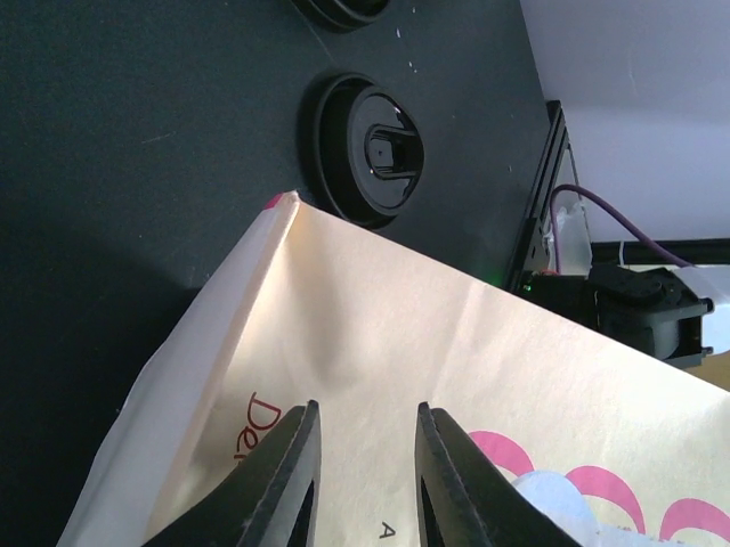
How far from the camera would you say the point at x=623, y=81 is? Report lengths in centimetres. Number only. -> 55.7
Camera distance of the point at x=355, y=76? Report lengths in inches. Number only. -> 9.4
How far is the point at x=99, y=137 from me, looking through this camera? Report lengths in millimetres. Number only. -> 147
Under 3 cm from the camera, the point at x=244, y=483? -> Nope.
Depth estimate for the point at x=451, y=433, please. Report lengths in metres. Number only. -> 0.078
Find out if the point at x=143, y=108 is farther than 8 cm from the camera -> Yep.
